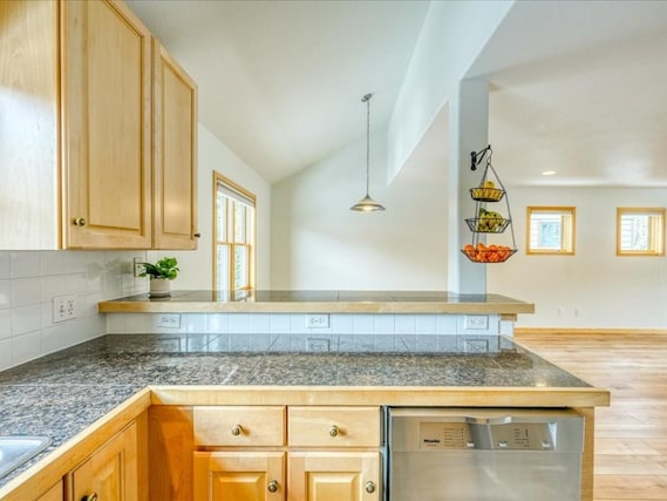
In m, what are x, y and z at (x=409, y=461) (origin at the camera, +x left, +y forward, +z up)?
(-0.23, 1.11, -0.63)

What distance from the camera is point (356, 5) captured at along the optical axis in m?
2.22

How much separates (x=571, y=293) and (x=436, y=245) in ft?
7.32

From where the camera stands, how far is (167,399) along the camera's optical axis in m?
1.15

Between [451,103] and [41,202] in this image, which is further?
[451,103]

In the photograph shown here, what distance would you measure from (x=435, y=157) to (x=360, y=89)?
973 millimetres

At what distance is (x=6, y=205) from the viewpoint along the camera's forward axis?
42.8 inches

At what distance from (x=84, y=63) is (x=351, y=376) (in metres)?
1.28

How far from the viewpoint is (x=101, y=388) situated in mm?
1144

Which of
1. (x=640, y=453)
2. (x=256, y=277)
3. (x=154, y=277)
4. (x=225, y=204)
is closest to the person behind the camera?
(x=154, y=277)

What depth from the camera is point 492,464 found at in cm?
109

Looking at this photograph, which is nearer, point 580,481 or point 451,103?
point 580,481

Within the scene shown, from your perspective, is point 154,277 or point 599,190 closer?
point 154,277

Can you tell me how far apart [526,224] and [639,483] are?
4.18 meters

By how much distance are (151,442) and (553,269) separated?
19.6 ft

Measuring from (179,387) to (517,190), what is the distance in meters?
5.74

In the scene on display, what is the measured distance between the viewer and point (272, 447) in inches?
45.2

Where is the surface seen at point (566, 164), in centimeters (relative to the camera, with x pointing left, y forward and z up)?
(-269, 417, 98)

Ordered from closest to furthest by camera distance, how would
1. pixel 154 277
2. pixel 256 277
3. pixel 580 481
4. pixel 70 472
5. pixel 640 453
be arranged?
pixel 70 472, pixel 580 481, pixel 154 277, pixel 640 453, pixel 256 277

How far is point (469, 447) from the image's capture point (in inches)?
42.9

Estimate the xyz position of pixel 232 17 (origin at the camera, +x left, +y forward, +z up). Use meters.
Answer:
(0.50, 1.88, 1.16)

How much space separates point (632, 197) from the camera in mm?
5511

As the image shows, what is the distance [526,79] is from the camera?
1.91 meters
